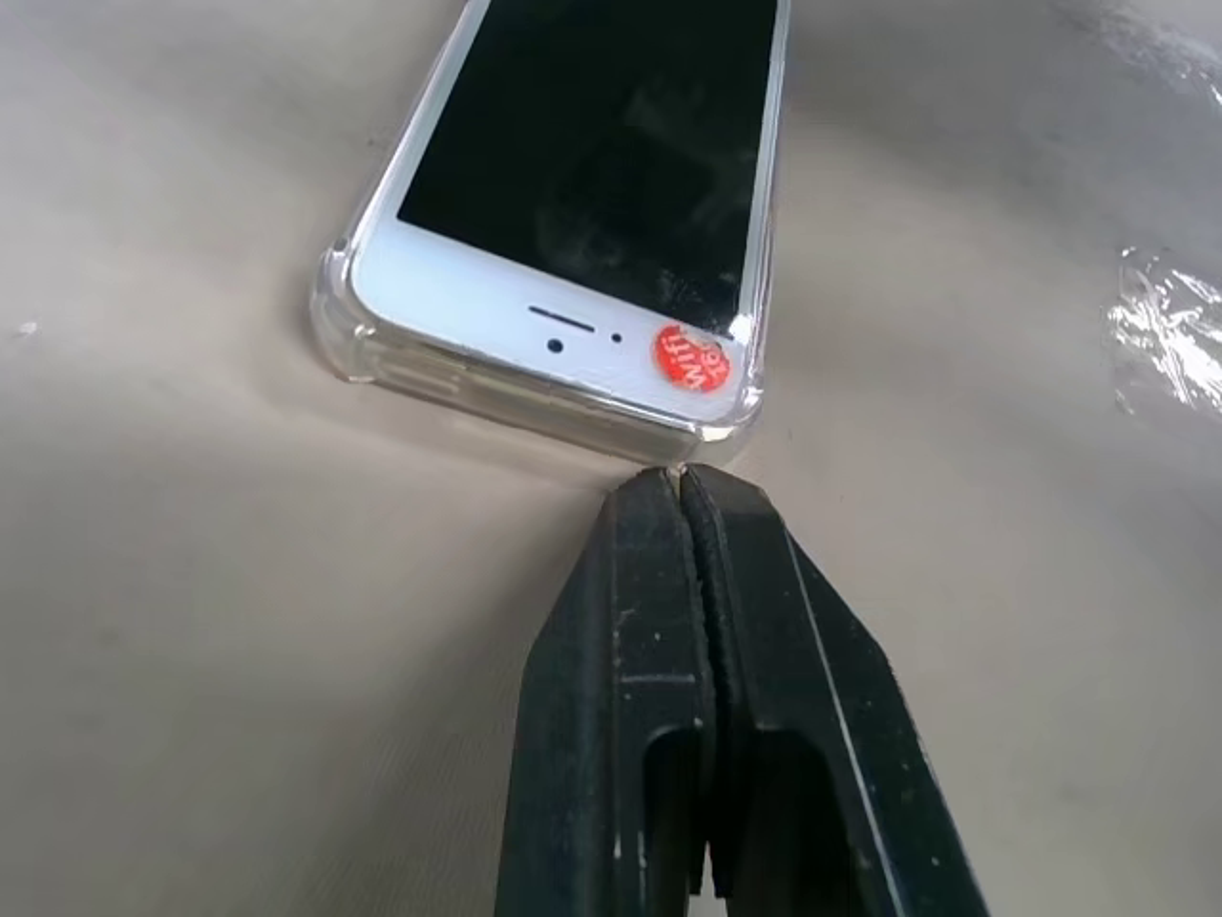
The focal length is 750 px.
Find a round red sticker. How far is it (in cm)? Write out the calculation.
Pixel: (694, 362)
Edges: (655, 344), (726, 377)
Apparent span = √((726 − 655)² + (377 − 344)²) = 78 px
True span ≈ 1.1 cm
Distance = focal length × true span ÷ apparent span = 750 × 1.1 ÷ 78 = 10.6 cm
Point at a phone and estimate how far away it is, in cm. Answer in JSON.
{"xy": [554, 258], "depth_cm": 10.5}
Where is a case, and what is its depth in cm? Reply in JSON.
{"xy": [367, 348], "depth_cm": 9.5}
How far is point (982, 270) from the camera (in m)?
0.15
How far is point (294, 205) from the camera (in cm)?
10.1
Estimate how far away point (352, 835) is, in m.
0.08
